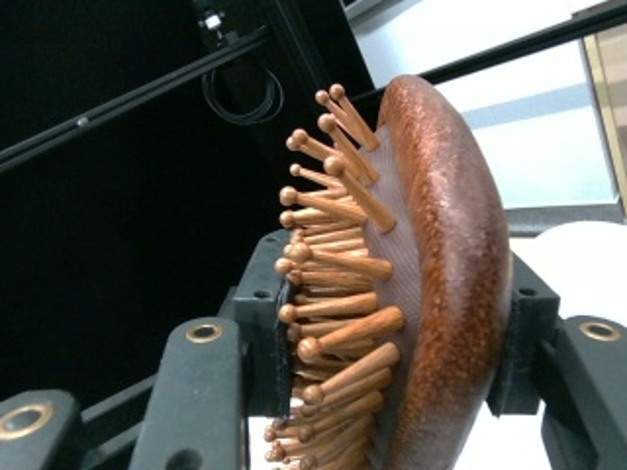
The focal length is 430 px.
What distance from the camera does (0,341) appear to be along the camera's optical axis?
1050 millimetres

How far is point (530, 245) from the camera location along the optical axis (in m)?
0.484

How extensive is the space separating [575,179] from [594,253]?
1.079m

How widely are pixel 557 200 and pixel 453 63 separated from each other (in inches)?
26.18

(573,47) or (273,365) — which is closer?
(273,365)

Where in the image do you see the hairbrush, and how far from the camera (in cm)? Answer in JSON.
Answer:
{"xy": [443, 243], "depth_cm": 6.8}

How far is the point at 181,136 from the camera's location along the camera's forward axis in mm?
1320

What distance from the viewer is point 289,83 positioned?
1.476 metres

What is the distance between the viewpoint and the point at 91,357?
3.836 ft

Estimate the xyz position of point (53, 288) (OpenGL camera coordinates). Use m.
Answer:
(-0.655, -0.136, -1.111)

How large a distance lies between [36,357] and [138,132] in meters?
0.643

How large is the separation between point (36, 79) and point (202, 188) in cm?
50.0

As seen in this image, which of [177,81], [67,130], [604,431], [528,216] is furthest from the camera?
[528,216]

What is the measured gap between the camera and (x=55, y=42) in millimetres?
1108

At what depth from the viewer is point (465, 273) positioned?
0.216 ft

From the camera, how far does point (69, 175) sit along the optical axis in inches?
44.27

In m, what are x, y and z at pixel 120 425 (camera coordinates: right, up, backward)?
(-0.032, -0.032, -0.073)

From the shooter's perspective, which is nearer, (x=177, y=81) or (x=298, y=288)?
(x=298, y=288)
